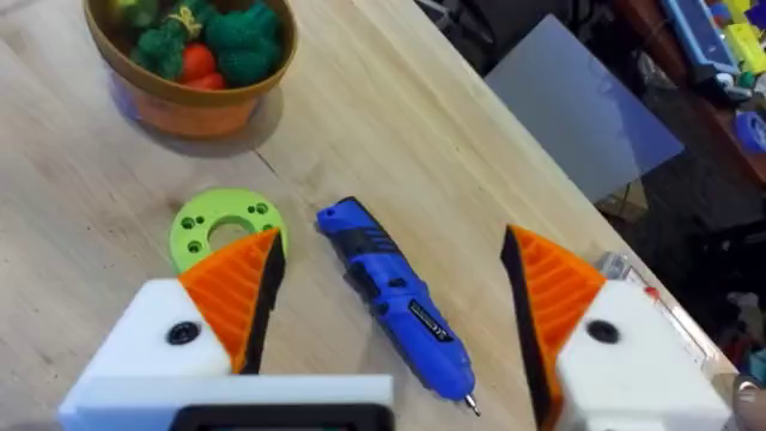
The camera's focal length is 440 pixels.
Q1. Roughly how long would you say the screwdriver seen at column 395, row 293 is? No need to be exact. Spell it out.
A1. eight inches

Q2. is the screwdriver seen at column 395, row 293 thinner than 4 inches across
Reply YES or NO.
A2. YES

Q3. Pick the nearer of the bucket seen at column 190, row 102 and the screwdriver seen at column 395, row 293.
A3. the bucket

